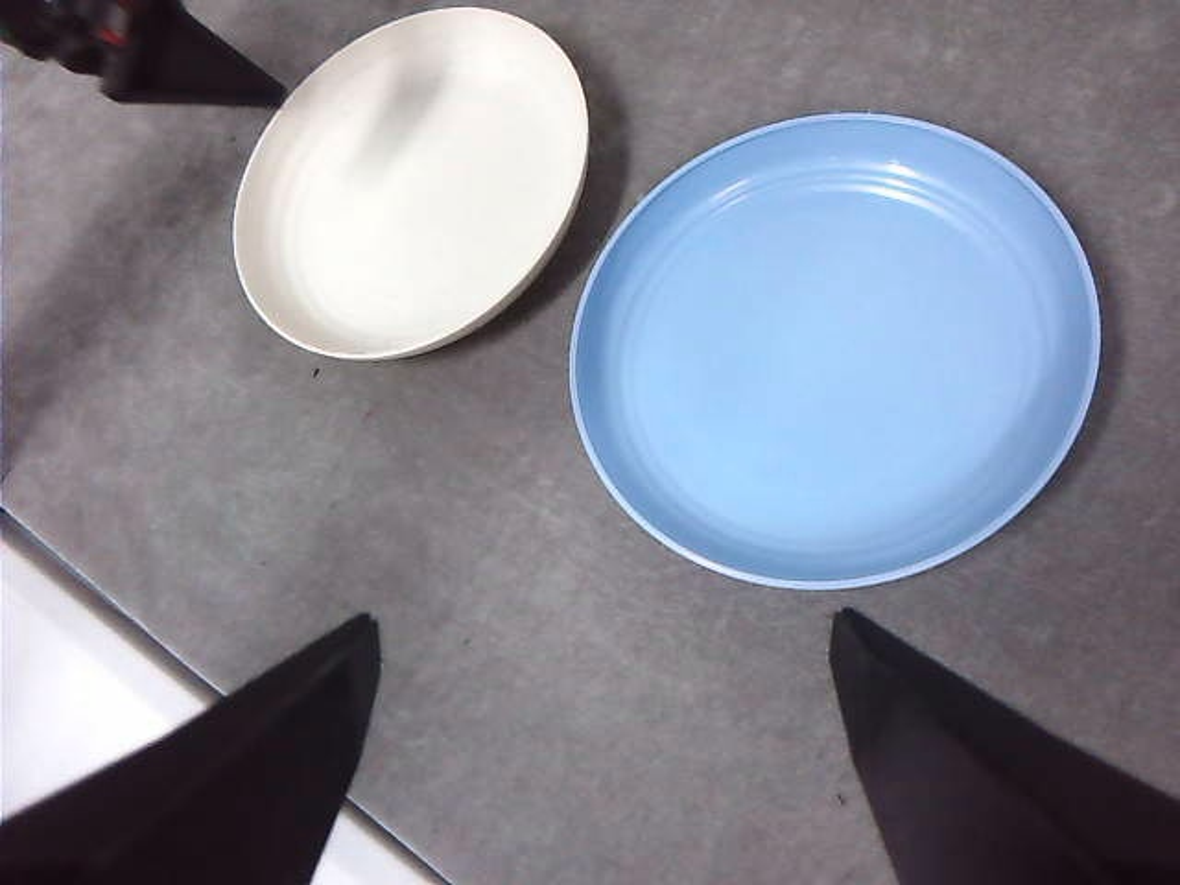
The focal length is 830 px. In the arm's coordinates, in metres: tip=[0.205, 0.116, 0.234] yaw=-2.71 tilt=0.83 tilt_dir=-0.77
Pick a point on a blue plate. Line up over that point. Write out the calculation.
Blue plate: at (834, 345)
Going straight down, the gripper lands at: (807, 728)
Gap right in the picture ≈ 0.023 m
Gap up in the picture ≈ 0.149 m
Picture right, in the arm's axes = (cos(yaw), sin(yaw)) = (cos(-2.71), sin(-2.71)) = (-0.908, -0.418)
Picture up, in the arm's axes = (-sin(yaw), cos(yaw)) = (0.418, -0.908)
Move = gap right * picture right + gap up * picture up = 0.023 * (-0.908, -0.418) + 0.149 * (0.418, -0.908) = (0.041, -0.145) m
Goal = tip + move = (0.205, 0.116) + (0.041, -0.145) = (0.246, -0.029) m
Distance to move = sqrt(0.041^2 + (-0.145)^2) = 0.151 m
Lined up before moving (within 0.02 m)? 0.151 >= 0.02, so no
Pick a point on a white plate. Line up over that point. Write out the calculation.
White plate: at (415, 176)
Going straight down, the gripper lands at: (807, 728)
Gap right in the picture ≈ -0.180 m
Gap up in the picture ≈ 0.278 m
Picture right, in the arm's axes = (cos(yaw), sin(yaw)) = (cos(-2.71), sin(-2.71)) = (-0.908, -0.418)
Picture up, in the arm's axes = (-sin(yaw), cos(yaw)) = (0.418, -0.908)
Move = gap right * picture right + gap up * picture up = -0.180 * (-0.908, -0.418) + 0.278 * (0.418, -0.908) = (0.280, -0.177) m
Goal = tip + move = (0.205, 0.116) + (0.280, -0.177) = (0.485, -0.061) m
Distance to move = sqrt(0.280^2 + (-0.177)^2) = 0.331 m
Lined up before moving (within 0.02 m)? 0.331 >= 0.02, so no
